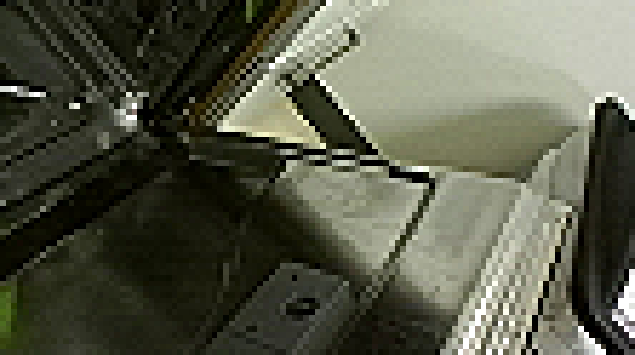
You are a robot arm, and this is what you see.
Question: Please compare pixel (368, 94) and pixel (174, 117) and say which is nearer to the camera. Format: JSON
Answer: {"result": "pixel (174, 117)"}

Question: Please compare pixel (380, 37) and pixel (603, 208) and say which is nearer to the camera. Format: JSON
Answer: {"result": "pixel (603, 208)"}

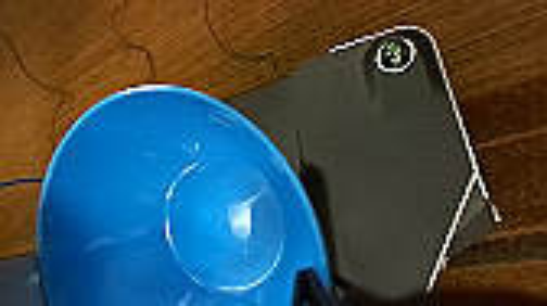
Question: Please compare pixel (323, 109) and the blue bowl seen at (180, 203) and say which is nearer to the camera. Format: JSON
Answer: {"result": "blue bowl seen at (180, 203)"}

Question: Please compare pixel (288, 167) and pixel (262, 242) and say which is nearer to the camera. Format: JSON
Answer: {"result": "pixel (288, 167)"}

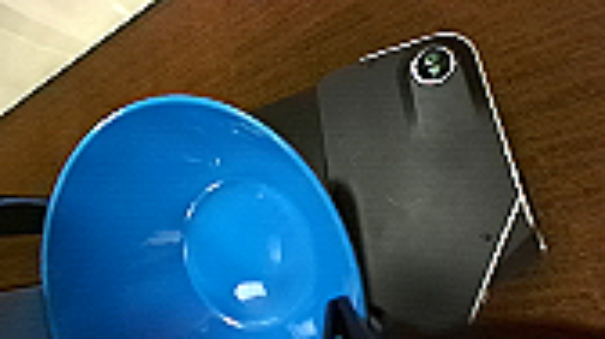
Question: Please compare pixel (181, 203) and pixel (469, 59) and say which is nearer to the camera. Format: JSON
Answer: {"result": "pixel (181, 203)"}

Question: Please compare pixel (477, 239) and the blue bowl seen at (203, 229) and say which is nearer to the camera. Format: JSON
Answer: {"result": "blue bowl seen at (203, 229)"}

